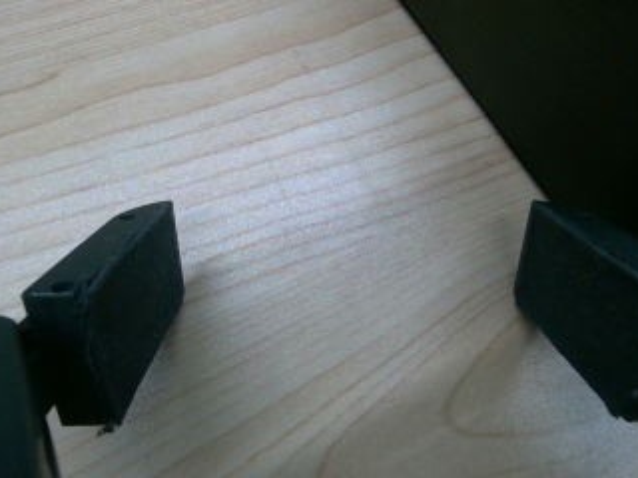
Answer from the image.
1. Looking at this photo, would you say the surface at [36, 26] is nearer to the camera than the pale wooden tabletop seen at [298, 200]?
no
